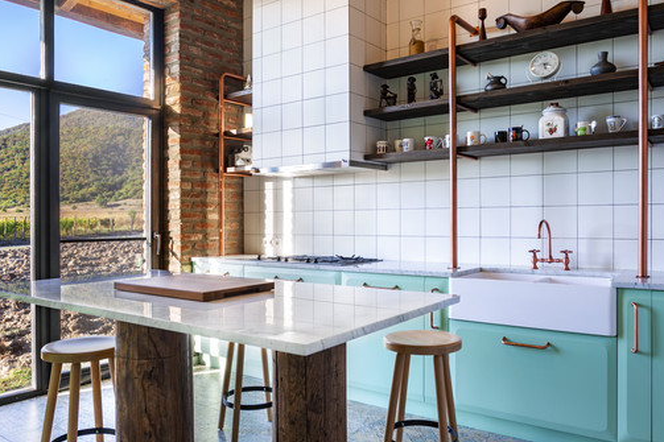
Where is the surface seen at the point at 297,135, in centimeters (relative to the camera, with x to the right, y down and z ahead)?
(-26, -65, 409)

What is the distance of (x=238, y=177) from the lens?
505 cm

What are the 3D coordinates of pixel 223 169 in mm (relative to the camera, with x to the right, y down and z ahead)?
(-950, -450, 4722)

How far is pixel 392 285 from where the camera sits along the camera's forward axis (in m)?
3.38

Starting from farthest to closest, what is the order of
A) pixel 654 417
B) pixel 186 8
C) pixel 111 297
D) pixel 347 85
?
pixel 186 8 > pixel 347 85 > pixel 654 417 > pixel 111 297

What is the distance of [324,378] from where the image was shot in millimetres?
1959

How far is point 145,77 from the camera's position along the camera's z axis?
454 cm

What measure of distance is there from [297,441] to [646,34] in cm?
256

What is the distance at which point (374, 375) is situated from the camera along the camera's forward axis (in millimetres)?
3484

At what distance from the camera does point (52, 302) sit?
1950 mm

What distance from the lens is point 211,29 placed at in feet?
15.8

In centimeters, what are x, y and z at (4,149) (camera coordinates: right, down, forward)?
(-221, -48, 359)

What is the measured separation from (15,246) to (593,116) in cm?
383

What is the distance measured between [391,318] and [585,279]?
1.93m

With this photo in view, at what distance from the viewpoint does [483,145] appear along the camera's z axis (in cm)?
335

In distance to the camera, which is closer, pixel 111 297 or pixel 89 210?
pixel 111 297

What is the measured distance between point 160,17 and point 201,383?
3064mm

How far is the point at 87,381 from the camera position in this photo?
3987 mm

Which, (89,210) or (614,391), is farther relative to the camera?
(89,210)

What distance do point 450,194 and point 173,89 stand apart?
2516mm

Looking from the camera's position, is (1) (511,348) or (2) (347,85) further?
(2) (347,85)

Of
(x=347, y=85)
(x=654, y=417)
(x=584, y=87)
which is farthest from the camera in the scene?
(x=347, y=85)

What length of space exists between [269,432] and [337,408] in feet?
3.99
